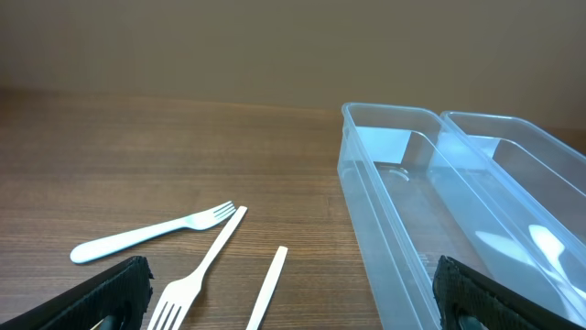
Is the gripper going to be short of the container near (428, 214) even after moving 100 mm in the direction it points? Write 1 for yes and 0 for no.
1
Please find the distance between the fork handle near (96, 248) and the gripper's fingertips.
26.9 cm
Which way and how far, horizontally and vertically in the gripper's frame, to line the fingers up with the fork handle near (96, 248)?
left by 18.9 cm / down by 12.4 cm
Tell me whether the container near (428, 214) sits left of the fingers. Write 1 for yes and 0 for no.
0
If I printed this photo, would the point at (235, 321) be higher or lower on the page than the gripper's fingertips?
lower
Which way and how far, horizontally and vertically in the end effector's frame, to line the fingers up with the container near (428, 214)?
right by 17.3 cm / down by 15.1 cm
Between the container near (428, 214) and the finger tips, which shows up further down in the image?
the finger tips
